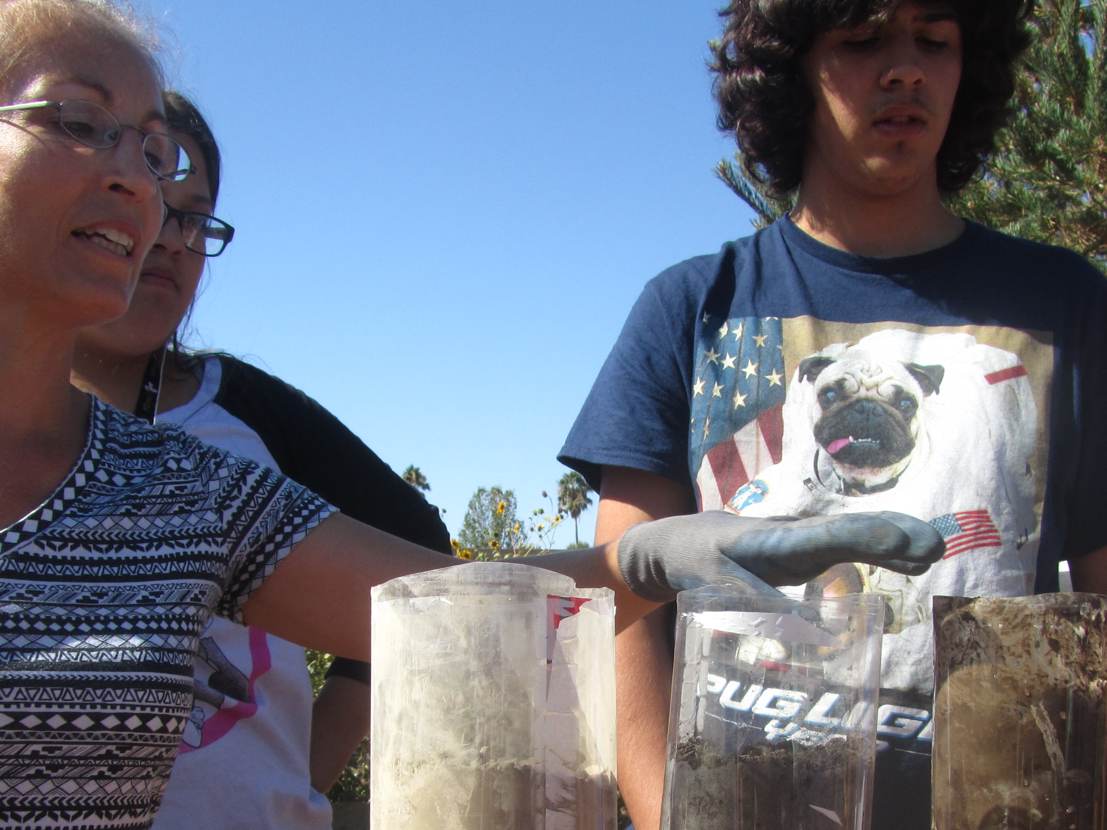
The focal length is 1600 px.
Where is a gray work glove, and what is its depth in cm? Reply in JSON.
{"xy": [768, 550], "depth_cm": 85.1}
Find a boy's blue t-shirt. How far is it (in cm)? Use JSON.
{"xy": [902, 430], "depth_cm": 112.4}
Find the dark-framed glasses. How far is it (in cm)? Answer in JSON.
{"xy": [103, 132], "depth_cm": 102.1}
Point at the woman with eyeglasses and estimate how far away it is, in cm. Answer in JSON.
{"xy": [238, 732], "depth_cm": 132.5}
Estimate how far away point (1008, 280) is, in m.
1.16
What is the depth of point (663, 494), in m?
1.18
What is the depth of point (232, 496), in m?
1.03
